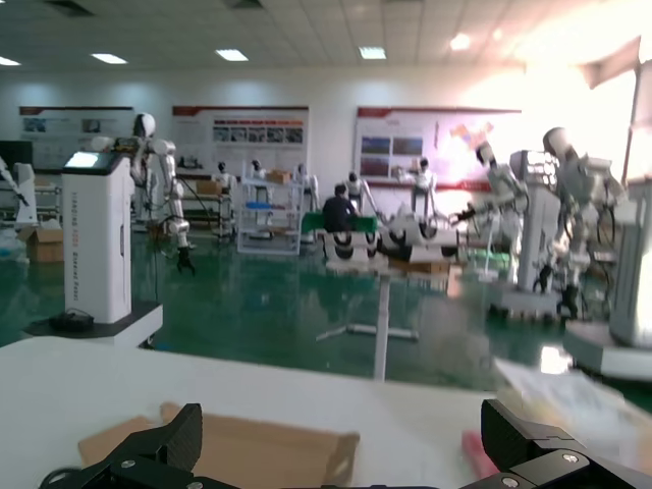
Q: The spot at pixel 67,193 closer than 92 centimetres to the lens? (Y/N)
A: N.
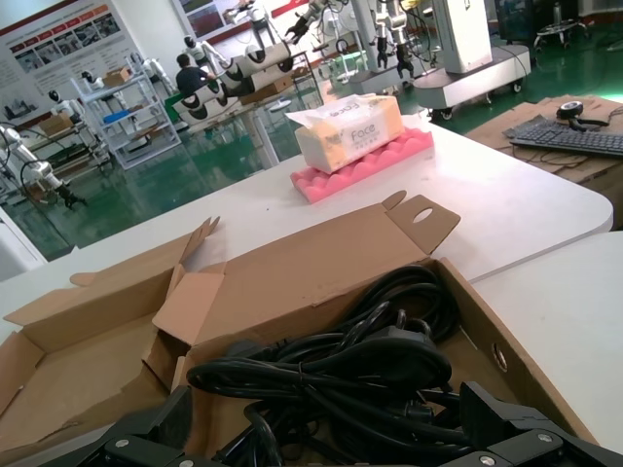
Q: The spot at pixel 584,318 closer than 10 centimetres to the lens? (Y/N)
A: N.
